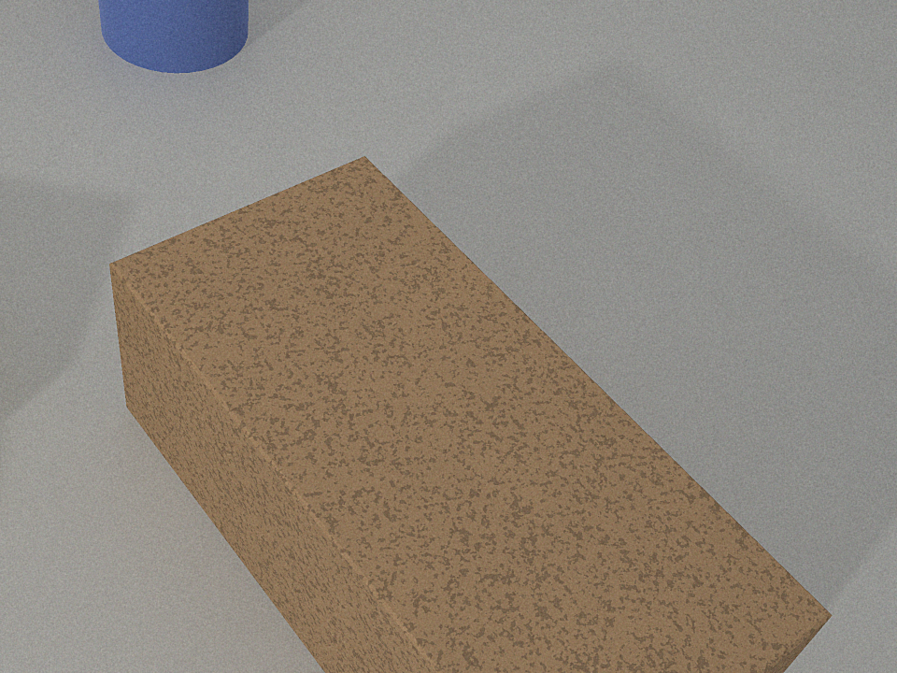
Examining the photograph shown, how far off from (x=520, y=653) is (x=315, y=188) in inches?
5.99

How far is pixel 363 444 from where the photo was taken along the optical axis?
28.7 cm

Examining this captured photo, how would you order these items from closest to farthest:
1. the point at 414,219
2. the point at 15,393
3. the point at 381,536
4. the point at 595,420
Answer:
the point at 381,536 → the point at 595,420 → the point at 414,219 → the point at 15,393

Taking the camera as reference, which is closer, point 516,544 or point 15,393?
point 516,544

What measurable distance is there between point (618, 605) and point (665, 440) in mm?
125

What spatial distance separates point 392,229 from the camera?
0.34 meters

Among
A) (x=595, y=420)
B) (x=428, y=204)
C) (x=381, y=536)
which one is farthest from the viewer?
(x=428, y=204)

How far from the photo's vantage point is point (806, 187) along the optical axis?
479mm

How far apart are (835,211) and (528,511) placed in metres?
0.25

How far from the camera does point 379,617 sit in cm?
26.5

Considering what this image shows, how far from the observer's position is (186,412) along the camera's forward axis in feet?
1.04

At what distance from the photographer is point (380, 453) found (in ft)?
0.94

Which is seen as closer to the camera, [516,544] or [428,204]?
[516,544]

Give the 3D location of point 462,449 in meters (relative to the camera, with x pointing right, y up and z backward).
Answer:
(0.004, -0.028, -0.290)

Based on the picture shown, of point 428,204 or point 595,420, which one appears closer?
point 595,420

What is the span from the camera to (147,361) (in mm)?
324

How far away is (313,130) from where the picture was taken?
1.507ft

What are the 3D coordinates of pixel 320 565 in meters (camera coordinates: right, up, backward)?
(-0.031, -0.056, -0.282)

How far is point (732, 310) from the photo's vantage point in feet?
1.40

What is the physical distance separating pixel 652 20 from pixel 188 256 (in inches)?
12.00

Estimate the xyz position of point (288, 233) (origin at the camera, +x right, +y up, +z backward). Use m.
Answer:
(-0.045, 0.029, -0.329)

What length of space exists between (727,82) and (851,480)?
0.21 m

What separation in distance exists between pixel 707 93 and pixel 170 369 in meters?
0.30
